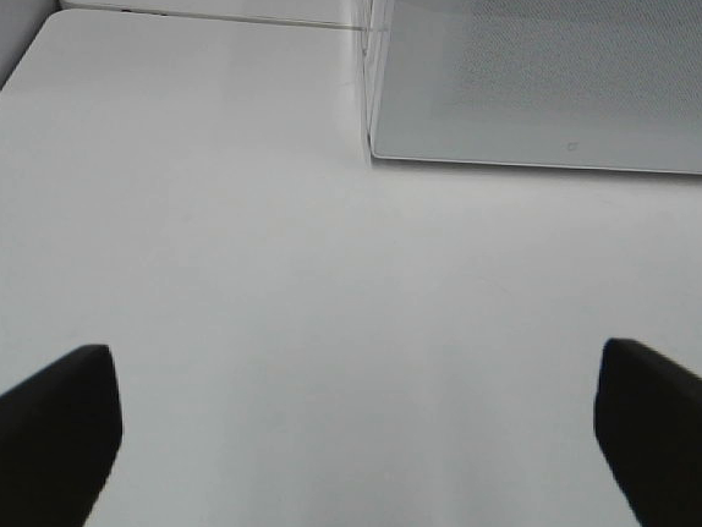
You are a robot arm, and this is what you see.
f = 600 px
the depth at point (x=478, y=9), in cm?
40.1
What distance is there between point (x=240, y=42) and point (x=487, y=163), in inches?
12.0
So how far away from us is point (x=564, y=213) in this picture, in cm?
49.7
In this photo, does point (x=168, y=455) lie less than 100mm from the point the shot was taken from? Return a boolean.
false
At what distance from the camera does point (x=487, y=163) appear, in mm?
509
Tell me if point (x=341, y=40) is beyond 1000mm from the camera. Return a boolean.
false
